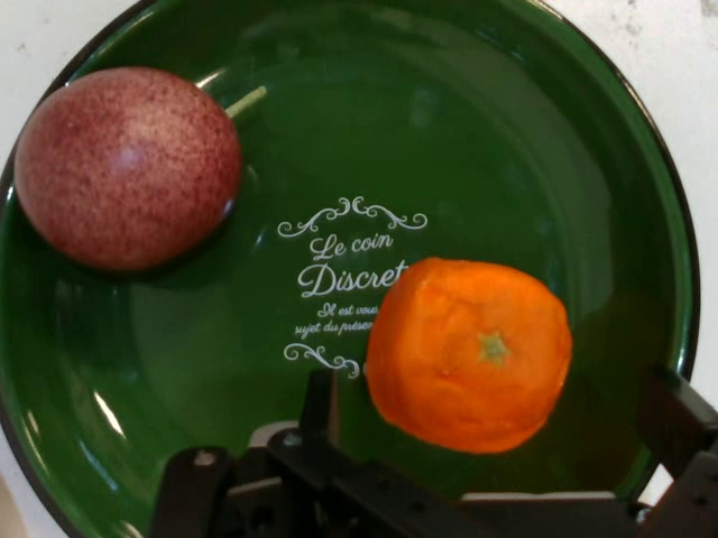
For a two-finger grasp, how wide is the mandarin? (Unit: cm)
around 6 cm
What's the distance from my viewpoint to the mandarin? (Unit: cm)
around 19 cm
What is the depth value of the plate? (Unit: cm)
around 25 cm
